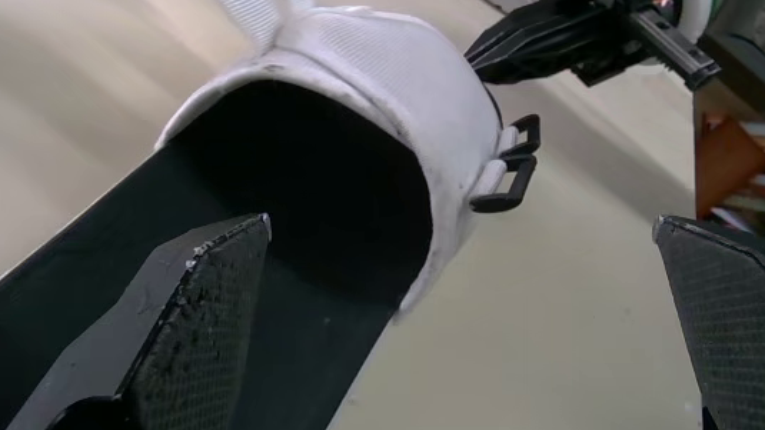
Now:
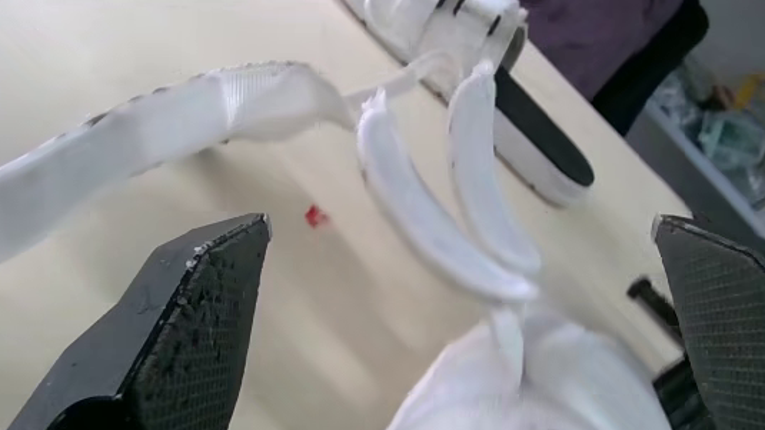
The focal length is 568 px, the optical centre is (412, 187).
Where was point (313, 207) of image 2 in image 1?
hidden
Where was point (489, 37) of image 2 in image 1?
out of view
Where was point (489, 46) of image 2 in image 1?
out of view
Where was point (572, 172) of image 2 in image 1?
out of view
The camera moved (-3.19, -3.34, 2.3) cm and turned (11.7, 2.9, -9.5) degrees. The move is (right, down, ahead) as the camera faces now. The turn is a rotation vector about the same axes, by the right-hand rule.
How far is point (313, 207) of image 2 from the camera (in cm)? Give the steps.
Match in image 1: hidden, so can't triangulate
Depth ≈ 21.9 cm
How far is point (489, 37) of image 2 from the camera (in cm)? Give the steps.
Match in image 1: out of view, so can't triangulate
Depth ≈ 38.8 cm
